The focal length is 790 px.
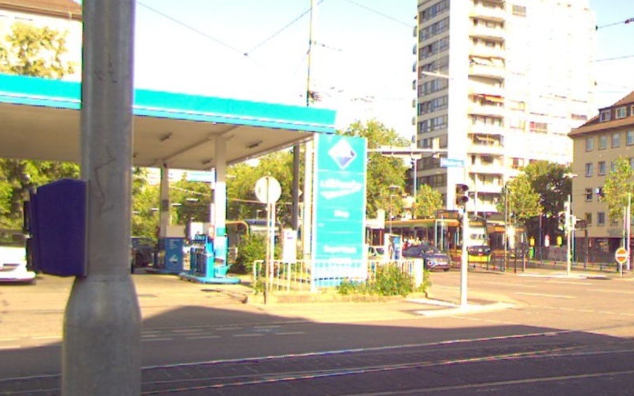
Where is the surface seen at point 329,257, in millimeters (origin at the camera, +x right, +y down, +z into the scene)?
(357, 1444, 19862)

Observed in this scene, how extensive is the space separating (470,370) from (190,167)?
121ft

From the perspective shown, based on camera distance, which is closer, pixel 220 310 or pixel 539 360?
pixel 539 360

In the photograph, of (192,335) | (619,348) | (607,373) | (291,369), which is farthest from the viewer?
(192,335)

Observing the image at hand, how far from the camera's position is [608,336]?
10.9m

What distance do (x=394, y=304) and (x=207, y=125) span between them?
11024mm

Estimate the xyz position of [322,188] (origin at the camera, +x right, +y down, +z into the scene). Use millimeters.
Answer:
(176, -198, 19972)

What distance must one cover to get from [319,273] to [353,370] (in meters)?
11.7

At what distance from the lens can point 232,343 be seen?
35.0ft

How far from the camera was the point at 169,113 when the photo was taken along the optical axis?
23.7 meters

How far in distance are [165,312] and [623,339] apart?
873 cm

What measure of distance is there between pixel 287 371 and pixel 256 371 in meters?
0.31

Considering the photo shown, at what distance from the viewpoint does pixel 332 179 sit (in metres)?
20.1

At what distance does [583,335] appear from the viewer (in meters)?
11.0

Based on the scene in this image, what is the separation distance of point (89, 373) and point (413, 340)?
14.0ft

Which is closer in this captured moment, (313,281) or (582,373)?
(582,373)

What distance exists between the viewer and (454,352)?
9.62 metres

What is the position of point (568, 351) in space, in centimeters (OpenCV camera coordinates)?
(307, 181, 929)

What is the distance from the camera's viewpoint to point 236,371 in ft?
27.1

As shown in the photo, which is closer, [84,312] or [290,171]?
[84,312]

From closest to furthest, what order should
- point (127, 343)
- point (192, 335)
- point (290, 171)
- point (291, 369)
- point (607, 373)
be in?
point (607, 373) < point (291, 369) < point (127, 343) < point (192, 335) < point (290, 171)

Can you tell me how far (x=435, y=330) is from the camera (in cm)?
1191

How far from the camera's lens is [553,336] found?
10922 mm
